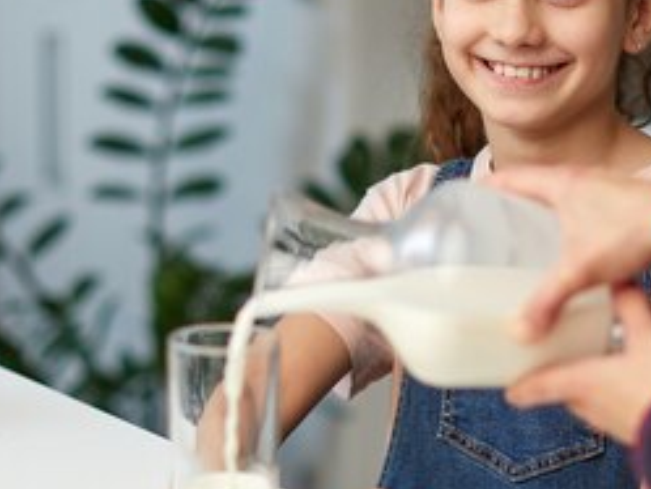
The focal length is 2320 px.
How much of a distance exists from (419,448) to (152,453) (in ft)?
0.81

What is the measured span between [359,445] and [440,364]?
218 centimetres

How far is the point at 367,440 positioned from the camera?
347cm

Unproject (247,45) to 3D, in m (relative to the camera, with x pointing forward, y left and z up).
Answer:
(3.63, 0.12, 0.31)

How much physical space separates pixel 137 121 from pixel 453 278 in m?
2.57

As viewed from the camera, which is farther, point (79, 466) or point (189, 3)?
point (189, 3)

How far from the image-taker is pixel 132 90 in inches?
143

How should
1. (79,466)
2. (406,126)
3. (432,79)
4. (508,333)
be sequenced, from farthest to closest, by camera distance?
1. (406,126)
2. (432,79)
3. (79,466)
4. (508,333)

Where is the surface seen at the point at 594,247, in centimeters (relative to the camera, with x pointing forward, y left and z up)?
(130, -15, 0)

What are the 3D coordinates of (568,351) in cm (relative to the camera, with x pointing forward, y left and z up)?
(129, -14, -6)

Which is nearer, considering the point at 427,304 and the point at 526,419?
the point at 427,304

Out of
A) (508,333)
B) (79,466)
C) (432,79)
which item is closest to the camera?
(508,333)

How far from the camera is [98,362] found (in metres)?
4.01

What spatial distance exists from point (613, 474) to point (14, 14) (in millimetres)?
2461

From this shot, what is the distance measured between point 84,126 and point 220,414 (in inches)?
103

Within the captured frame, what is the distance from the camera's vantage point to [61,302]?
3688 millimetres

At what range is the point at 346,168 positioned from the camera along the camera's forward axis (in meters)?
3.26

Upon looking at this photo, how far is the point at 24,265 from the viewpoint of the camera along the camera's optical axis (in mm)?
3861

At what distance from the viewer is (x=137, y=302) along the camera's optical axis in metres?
4.01

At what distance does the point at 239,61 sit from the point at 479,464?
1865 mm

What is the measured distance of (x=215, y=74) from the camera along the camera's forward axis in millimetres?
3537

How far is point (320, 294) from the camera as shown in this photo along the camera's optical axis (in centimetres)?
136

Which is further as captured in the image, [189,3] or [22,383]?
[189,3]
